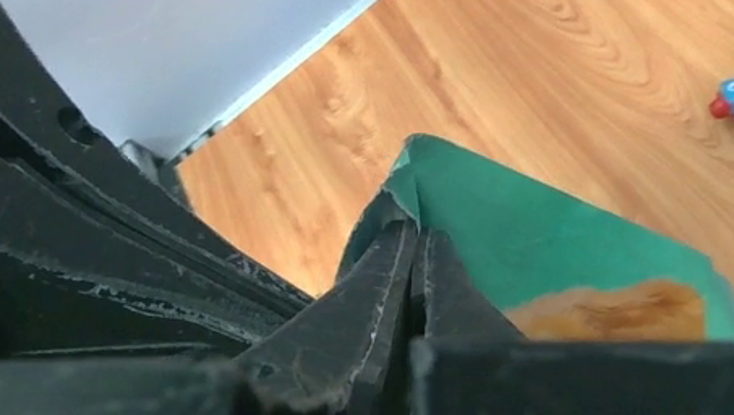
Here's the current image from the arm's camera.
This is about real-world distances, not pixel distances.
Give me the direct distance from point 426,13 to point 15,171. The distance is about 53.1 cm.
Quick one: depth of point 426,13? Estimated at 61.4 cm.
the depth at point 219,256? Approximately 14.3 cm.
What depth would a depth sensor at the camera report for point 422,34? I'd estimate 60.8 cm.
